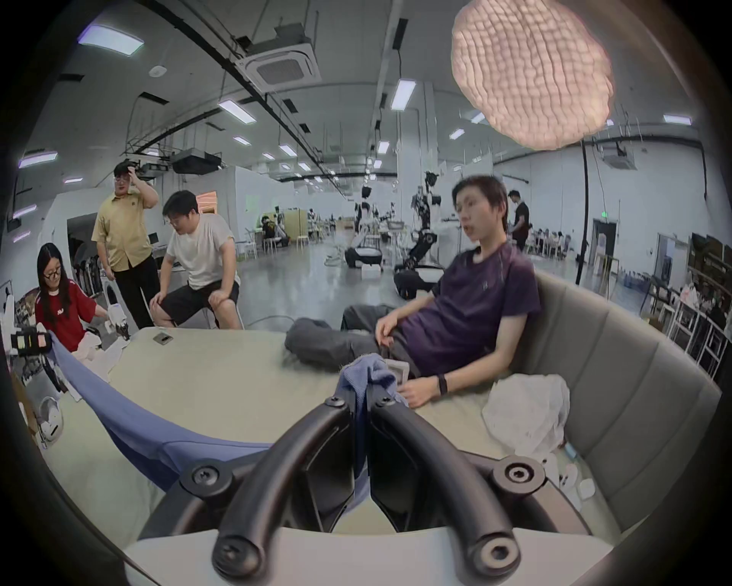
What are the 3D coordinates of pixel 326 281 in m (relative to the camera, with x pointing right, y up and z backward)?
(-0.635, 0.192, -3.424)

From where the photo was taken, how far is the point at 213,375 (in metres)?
0.635

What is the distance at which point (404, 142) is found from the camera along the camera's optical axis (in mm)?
4848

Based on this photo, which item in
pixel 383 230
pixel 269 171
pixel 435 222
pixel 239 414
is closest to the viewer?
pixel 239 414

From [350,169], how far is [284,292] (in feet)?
18.707

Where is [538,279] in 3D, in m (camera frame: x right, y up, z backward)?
(0.539, 0.046, -0.537)

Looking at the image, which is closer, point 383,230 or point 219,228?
point 219,228

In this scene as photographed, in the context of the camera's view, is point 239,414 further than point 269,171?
No

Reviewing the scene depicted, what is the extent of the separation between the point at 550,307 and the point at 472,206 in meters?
0.398

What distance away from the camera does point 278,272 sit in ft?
13.388

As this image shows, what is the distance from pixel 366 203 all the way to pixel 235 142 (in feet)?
18.150

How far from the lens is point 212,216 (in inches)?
44.48

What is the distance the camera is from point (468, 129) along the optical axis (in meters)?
5.097

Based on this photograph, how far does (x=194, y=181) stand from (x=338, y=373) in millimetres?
8362

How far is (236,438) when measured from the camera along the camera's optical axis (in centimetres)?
41.9

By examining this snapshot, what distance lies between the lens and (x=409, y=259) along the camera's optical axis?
2.625 m

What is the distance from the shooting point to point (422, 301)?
889 mm

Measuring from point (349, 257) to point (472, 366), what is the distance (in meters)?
3.713

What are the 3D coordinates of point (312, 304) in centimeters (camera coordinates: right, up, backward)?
(-65.1, -13.1, -256.7)

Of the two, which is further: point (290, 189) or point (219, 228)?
point (290, 189)

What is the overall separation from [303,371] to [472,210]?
0.794 meters

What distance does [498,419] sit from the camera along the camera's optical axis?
427mm

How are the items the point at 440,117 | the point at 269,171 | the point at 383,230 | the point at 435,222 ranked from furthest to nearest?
1. the point at 269,171
2. the point at 440,117
3. the point at 383,230
4. the point at 435,222
